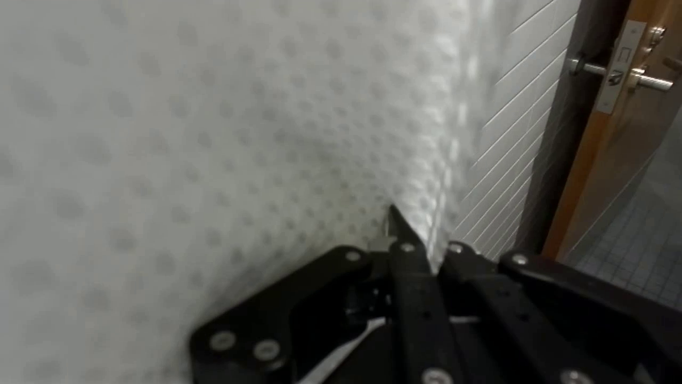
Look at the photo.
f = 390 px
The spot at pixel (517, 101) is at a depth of 79.4 cm.
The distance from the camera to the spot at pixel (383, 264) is 12.6 cm.
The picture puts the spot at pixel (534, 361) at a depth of 7.4 cm.
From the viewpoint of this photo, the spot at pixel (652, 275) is 172.2 cm away.
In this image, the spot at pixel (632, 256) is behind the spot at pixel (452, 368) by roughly 173.8 cm.
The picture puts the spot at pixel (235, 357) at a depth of 8.2 cm.
